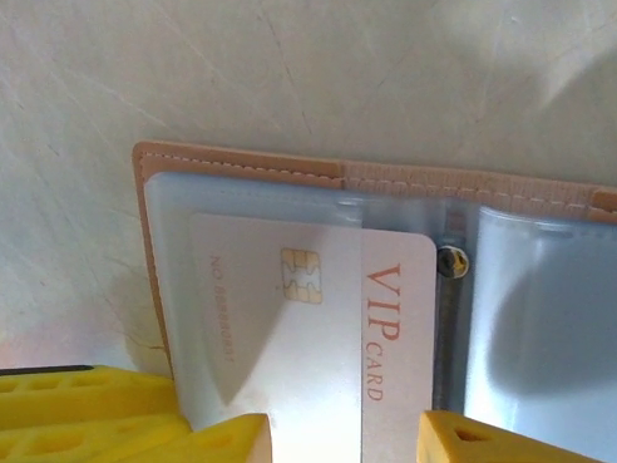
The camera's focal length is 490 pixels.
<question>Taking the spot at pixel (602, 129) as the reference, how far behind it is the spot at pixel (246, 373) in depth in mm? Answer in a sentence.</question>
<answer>It's 47 mm farther away.</answer>
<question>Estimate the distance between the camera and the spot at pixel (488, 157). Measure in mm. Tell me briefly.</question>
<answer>Depth: 85 mm.</answer>
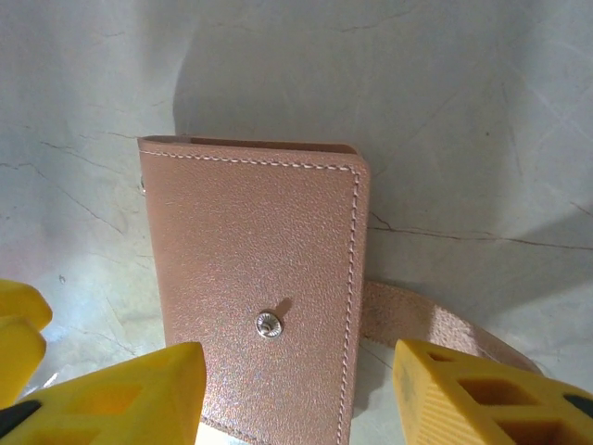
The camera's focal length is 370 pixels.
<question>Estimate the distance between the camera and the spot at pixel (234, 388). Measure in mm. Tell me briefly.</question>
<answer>Depth: 126 mm.</answer>
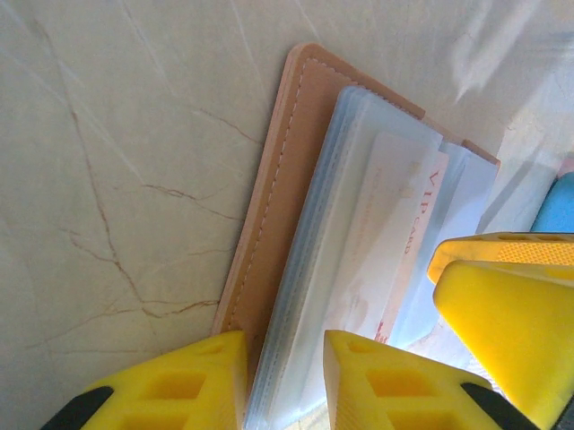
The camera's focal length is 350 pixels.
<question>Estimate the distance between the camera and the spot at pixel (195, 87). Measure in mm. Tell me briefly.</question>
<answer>Depth: 65 mm.</answer>
